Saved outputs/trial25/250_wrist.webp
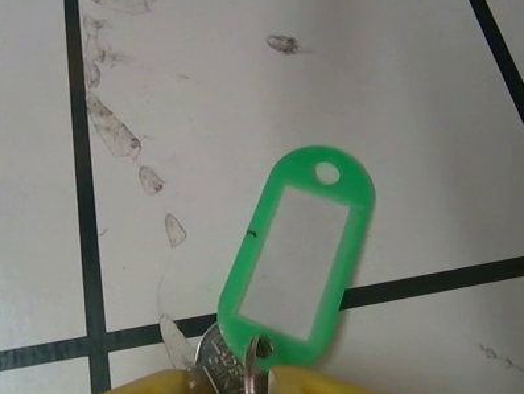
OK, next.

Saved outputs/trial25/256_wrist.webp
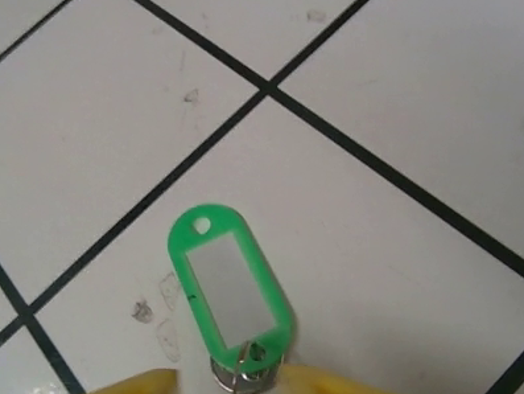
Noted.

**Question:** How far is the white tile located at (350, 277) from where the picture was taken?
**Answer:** Roughly 5 inches from the viewpoint.

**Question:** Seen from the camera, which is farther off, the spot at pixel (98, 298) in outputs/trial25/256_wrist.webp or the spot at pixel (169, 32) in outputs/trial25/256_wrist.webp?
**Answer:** The spot at pixel (169, 32) in outputs/trial25/256_wrist.webp, I'd say.

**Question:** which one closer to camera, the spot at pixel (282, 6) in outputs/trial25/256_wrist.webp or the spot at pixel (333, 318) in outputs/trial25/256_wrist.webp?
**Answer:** The spot at pixel (333, 318) in outputs/trial25/256_wrist.webp is in front.

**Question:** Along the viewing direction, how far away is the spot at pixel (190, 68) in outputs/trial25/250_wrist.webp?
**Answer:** Maybe 5 inches.

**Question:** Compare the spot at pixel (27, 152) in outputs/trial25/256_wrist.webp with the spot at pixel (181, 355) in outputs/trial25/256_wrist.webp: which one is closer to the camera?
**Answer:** That's the spot at pixel (181, 355) in outputs/trial25/256_wrist.webp.

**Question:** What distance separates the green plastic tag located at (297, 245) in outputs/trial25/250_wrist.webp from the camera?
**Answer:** 4 inches.

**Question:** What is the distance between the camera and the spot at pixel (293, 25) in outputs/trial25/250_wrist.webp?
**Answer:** It's roughly 5 inches from the lens.

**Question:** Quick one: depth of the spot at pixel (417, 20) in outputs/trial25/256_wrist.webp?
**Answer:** 6 inches or so.

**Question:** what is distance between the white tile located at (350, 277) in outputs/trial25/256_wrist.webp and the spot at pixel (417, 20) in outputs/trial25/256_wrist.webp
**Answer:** 3 inches

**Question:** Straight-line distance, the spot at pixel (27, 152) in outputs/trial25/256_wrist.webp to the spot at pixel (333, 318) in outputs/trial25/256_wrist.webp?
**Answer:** 5 inches or so.

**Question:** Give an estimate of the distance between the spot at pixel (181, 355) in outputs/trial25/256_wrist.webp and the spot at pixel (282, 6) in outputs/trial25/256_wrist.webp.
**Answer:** roughly 5 inches

